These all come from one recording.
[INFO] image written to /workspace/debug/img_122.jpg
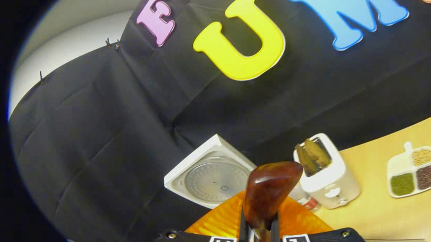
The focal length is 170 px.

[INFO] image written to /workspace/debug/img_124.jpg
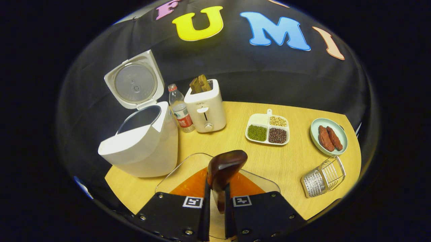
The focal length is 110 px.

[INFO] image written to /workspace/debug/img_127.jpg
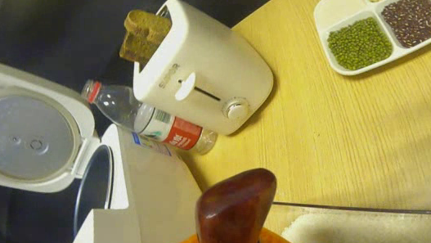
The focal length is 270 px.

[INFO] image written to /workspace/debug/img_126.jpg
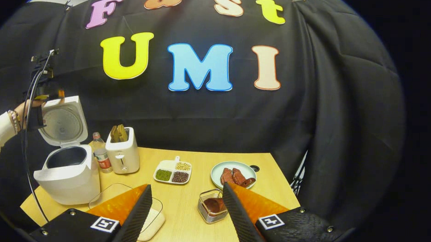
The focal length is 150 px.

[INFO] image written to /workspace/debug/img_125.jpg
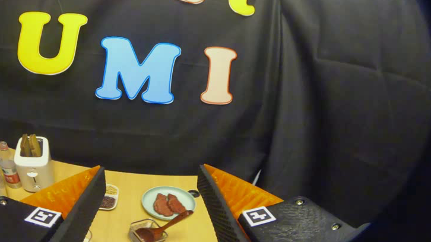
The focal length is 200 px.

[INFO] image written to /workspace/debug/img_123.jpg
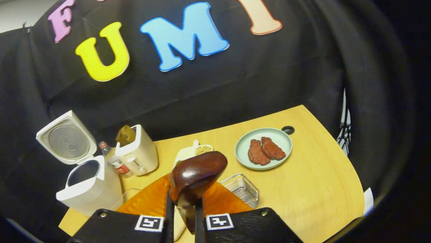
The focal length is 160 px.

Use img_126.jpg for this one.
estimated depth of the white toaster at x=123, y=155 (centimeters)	50
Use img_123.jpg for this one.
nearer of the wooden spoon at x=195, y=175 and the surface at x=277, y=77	wooden spoon at x=195, y=175
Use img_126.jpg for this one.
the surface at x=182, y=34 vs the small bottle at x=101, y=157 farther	surface at x=182, y=34
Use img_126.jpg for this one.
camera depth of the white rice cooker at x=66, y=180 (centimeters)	22
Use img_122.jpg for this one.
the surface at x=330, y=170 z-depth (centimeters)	31
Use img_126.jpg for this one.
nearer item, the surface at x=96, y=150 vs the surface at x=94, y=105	surface at x=96, y=150
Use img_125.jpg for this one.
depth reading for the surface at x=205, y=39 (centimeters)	81
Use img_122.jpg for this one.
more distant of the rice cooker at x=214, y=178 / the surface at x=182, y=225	surface at x=182, y=225
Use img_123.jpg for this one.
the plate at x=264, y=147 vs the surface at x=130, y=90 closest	plate at x=264, y=147
